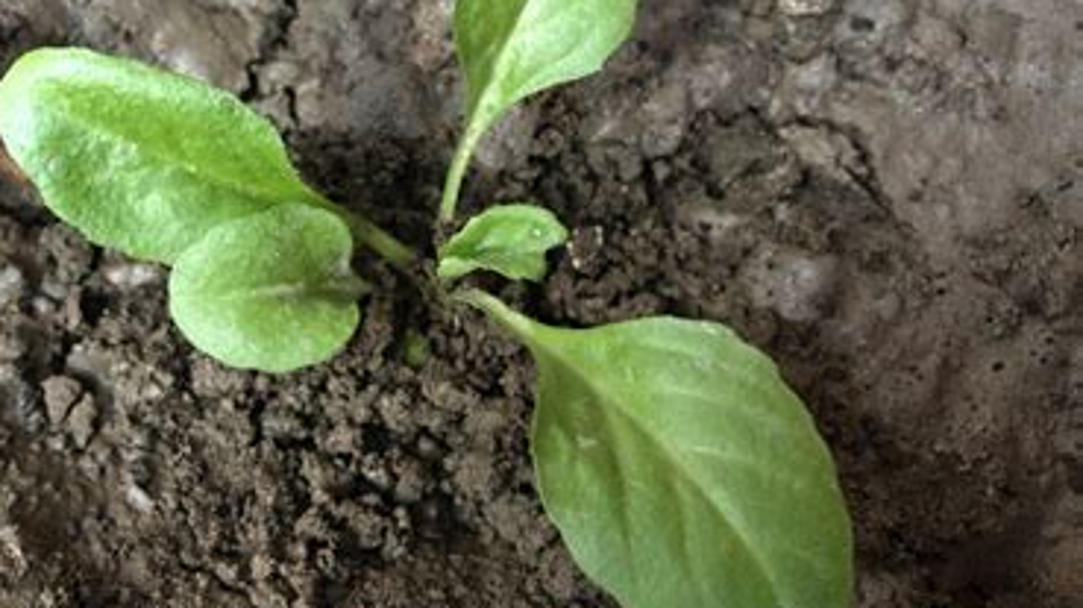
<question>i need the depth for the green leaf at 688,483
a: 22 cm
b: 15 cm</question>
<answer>b</answer>
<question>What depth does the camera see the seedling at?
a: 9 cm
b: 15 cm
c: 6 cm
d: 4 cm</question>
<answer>b</answer>
